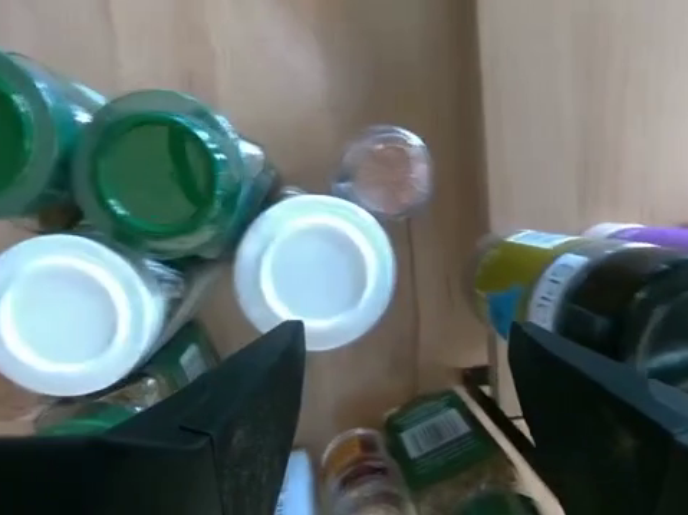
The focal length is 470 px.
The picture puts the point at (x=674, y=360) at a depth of 10 cm.
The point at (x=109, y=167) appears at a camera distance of 12 cm.
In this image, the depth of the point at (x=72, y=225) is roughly 14 cm.
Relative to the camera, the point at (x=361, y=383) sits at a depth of 25 cm.
